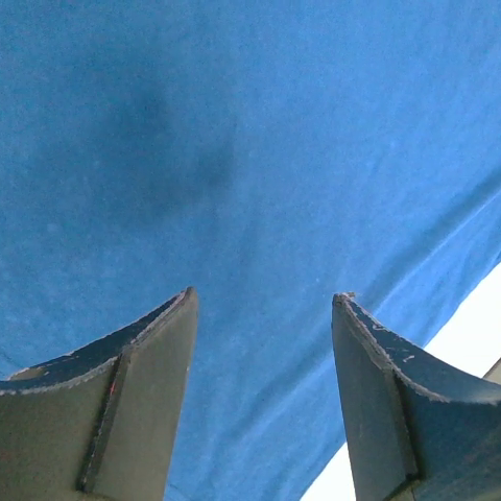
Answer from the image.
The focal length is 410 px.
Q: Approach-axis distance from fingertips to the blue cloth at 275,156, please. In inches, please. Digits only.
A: 4.4
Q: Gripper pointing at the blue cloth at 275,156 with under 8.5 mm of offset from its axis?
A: no
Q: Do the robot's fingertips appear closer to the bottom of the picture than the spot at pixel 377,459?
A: no
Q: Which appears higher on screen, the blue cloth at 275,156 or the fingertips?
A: the blue cloth at 275,156
